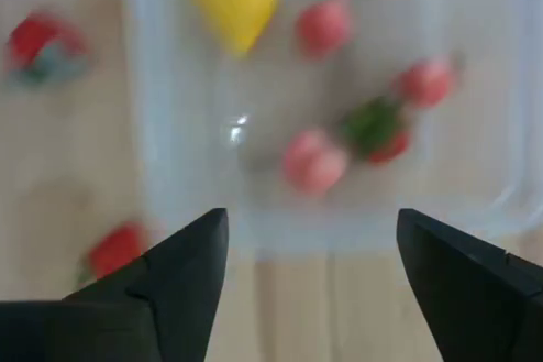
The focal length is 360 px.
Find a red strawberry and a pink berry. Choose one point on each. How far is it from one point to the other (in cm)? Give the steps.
Red strawberry: pixel (384, 156), depth ≈ 20.6 cm
Pink berry: pixel (323, 26), depth ≈ 20.2 cm
Difference across the image ≈ 8.1 cm
Depth difference = 20.6 - 20.2 = 0.4 cm
Straight-line distance = √(difference across the image² + depth difference²) = √(8.1² + 0.4²) = 8.1 cm
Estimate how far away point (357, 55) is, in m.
0.210
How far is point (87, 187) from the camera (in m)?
0.206
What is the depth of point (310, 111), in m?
0.210
